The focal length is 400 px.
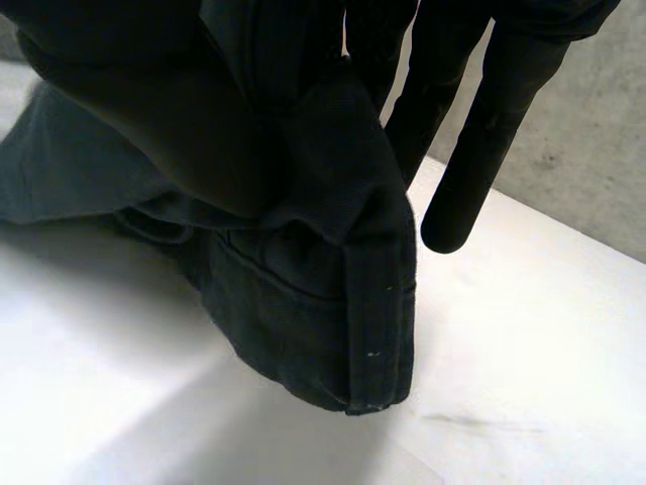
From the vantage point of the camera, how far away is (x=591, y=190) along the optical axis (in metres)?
0.577

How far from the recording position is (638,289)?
459 mm

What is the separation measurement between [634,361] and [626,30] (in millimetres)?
434

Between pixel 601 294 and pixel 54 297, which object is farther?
pixel 601 294

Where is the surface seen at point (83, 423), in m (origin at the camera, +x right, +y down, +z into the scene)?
(-0.099, 0.077, 0.165)

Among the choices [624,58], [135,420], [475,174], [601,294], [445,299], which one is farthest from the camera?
[624,58]

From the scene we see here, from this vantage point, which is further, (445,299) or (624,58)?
(624,58)

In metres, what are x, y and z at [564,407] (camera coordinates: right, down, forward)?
(0.154, 0.106, 0.248)

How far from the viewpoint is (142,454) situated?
0.161m

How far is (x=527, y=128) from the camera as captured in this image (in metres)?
0.596

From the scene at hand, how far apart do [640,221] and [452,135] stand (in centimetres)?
29.3

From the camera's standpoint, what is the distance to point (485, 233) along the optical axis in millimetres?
456

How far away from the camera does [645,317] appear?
1.297 ft

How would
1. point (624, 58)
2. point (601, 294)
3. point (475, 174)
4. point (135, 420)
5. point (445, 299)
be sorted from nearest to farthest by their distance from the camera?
1. point (475, 174)
2. point (135, 420)
3. point (445, 299)
4. point (601, 294)
5. point (624, 58)

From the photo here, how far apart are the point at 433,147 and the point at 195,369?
58.7 centimetres

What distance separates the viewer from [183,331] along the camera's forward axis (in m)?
0.212

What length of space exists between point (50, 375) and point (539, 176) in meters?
0.648

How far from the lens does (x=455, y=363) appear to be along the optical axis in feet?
0.831

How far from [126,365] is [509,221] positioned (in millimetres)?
481

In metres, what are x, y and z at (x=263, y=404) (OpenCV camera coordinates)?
(-0.027, 0.080, 0.192)

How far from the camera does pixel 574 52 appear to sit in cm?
54.0

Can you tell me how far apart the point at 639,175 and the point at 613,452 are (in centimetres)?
46.6
